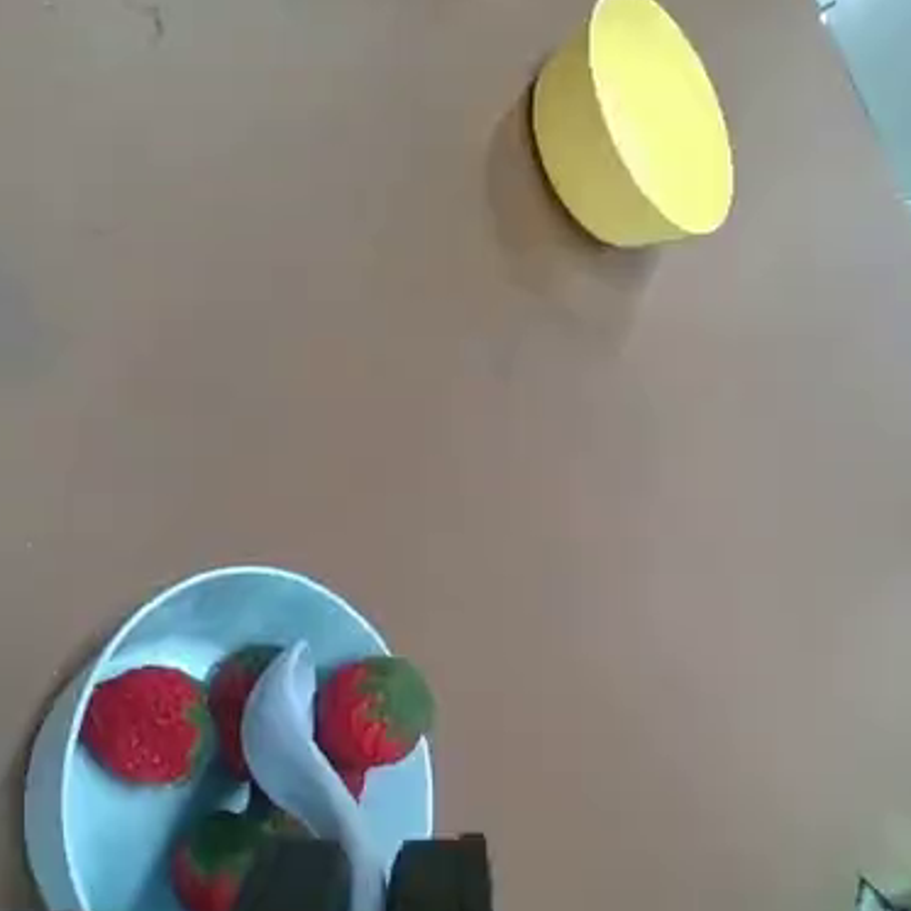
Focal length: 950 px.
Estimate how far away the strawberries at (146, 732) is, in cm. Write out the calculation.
Actual size ≈ 3.1 cm
Edge pixels: (146, 667), (146, 785)
Apparent size = 785 − 667 = 118 px
Depth = focal length × actual size ÷ apparent size = 950 × 3.1 ÷ 118 = 25.0 cm
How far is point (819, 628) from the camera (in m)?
0.595
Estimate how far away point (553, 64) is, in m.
0.438
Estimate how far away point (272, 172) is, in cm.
33.7
